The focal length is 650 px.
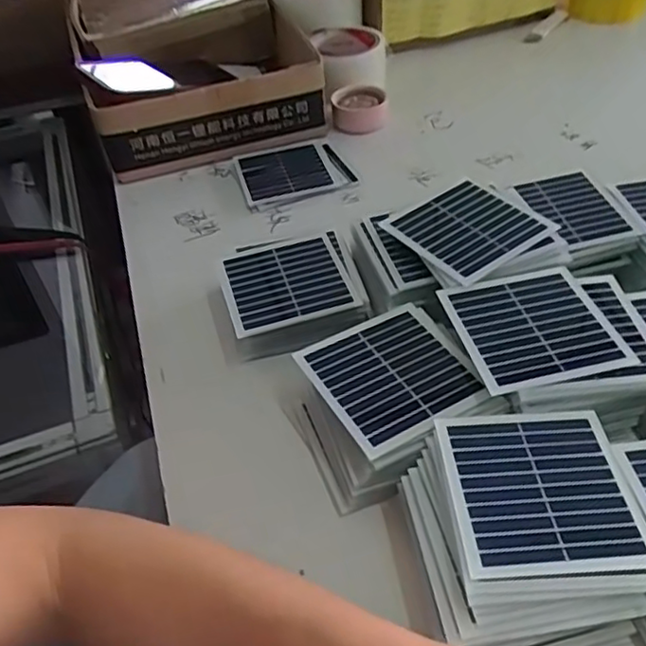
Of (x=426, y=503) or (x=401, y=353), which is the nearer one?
(x=426, y=503)

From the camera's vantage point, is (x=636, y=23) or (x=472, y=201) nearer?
(x=472, y=201)

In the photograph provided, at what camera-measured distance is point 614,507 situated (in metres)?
0.317

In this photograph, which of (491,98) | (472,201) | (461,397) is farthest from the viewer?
(491,98)

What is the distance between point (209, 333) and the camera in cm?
48.1

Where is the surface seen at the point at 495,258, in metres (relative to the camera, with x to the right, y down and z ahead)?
(0.117, -0.044, 0.438)

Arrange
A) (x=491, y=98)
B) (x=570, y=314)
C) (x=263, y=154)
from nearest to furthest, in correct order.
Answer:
(x=570, y=314)
(x=263, y=154)
(x=491, y=98)

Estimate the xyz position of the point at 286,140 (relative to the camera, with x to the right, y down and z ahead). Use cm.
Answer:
(-3.8, -18.8, 66.7)

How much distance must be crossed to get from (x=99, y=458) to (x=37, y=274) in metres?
0.416

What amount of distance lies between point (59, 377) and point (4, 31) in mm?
515

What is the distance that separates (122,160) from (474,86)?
1.329 feet

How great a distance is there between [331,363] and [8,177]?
807 mm

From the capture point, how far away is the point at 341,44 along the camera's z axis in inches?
30.80

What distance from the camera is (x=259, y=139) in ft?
2.156

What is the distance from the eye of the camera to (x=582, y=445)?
1.117 ft

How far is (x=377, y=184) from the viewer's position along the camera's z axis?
611mm

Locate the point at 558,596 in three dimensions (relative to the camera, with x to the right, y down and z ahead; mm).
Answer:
(107, 124, 293)

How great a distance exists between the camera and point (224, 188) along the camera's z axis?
62.7 centimetres

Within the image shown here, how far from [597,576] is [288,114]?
1.670 ft

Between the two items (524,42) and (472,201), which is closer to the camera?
(472,201)

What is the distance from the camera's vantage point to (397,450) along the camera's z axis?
0.351 metres

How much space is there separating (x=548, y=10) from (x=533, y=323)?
0.641m

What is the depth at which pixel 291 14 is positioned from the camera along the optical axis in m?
0.818
